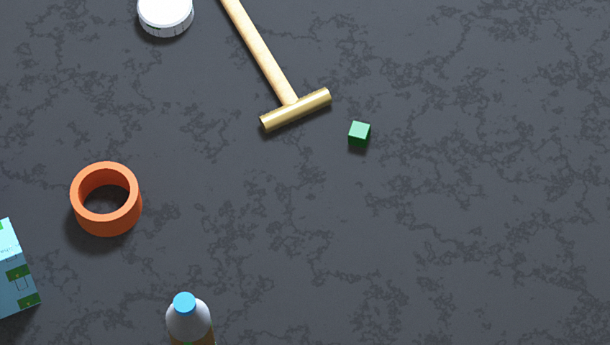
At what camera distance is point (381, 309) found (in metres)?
2.637

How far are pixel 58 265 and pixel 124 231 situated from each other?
10.6cm

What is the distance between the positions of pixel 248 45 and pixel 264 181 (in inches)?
9.05

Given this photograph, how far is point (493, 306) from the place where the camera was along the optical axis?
2632 mm

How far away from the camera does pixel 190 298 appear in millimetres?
2486

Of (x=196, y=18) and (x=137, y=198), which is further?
(x=196, y=18)

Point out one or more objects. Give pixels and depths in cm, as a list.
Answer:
- bottle (189, 321): 249.7 cm

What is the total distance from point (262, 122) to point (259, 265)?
0.745ft

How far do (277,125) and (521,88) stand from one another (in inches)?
14.62

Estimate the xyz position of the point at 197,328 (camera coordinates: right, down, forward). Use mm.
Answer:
(-144, 209, 2507)

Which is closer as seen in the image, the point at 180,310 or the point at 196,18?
the point at 180,310

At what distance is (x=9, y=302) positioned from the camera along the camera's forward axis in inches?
103.41

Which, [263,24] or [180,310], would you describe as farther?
[263,24]

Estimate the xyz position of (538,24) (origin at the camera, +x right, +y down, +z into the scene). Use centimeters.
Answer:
(35.7, -22.6, 286.1)

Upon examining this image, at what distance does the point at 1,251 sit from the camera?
2.527 m

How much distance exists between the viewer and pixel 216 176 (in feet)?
9.036

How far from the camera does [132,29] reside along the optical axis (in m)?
2.888

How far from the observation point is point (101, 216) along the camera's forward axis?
2.674 meters
